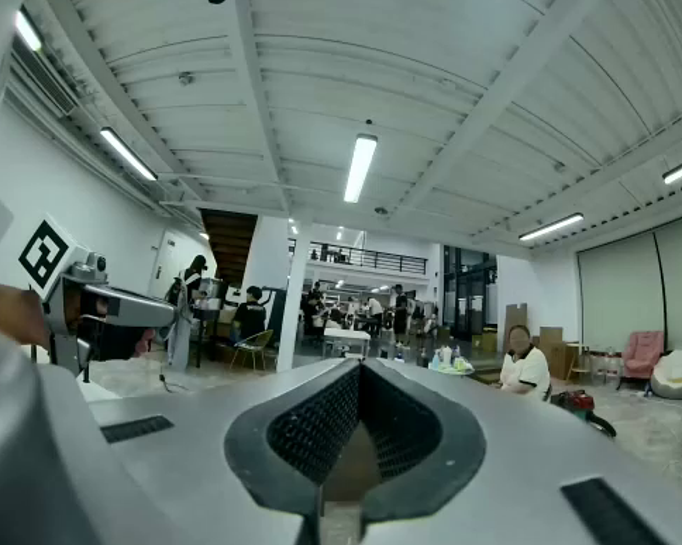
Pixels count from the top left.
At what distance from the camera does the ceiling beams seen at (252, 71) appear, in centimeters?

about 121.4 cm

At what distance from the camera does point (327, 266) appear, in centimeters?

about 476.3 cm

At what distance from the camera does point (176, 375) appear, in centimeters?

about 229.0 cm

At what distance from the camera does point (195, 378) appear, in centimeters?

about 237.8 cm

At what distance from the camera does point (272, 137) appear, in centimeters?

about 207.2 cm

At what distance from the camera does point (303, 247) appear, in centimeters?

about 362.0 cm

